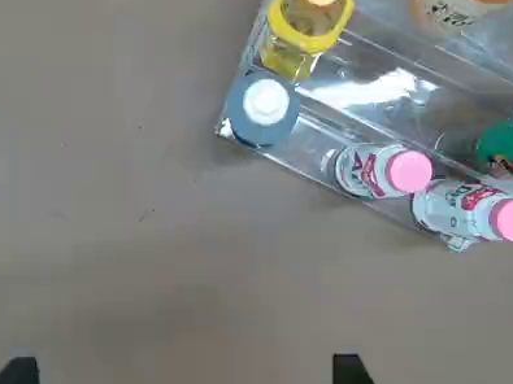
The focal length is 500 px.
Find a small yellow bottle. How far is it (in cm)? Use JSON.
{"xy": [311, 11], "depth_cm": 35.8}
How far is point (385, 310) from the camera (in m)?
0.67
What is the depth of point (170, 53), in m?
0.66
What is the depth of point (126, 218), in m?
0.67
